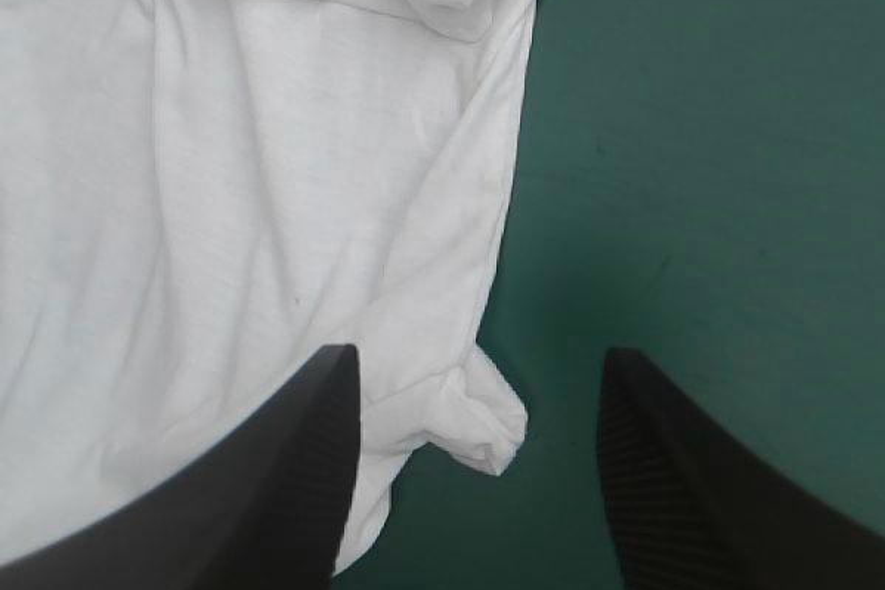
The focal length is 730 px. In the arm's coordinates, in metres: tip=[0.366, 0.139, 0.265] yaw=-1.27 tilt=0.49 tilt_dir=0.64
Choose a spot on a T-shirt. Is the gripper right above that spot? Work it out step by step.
T-shirt: pixel (238, 182)
Where the gripper would land: (546, 327)
Error right in the picture ≈ -0.133 m
Error up in the picture ≈ 0.059 m
Picture right, in the arm's axes = (cos(yaw), sin(yaw)) = (cos(-1.27), sin(-1.27)) = (0.296, -0.955)
Picture up, in the arm's axes = (-sin(yaw), cos(yaw)) = (0.955, 0.296)
Move = error right × picture right + error up × picture up = -0.133 × (0.296, -0.955) + 0.059 × (0.955, 0.296) = (0.017, 0.144) m
Goal = tip + move = (0.366, 0.139) + (0.017, 0.144) = (0.383, 0.283) m
Length of the move = √(0.017² + 0.144²) = 0.145 m
Lined up (within 0.02 m)? 0.145 ≥ 0.02, so no
